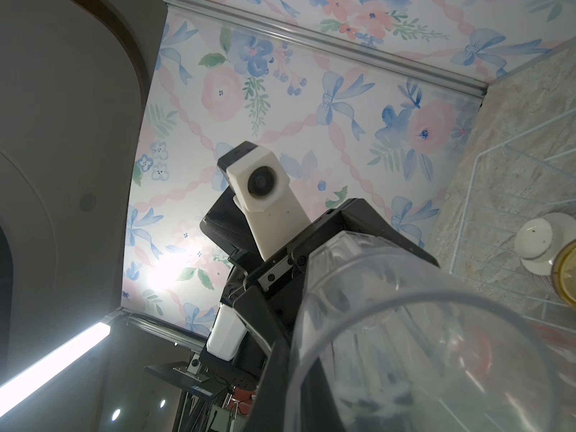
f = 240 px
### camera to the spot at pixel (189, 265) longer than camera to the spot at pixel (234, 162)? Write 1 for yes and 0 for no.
1

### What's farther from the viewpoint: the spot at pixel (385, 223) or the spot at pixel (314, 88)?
spot at pixel (314, 88)

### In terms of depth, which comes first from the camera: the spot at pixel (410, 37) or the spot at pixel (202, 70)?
spot at pixel (410, 37)

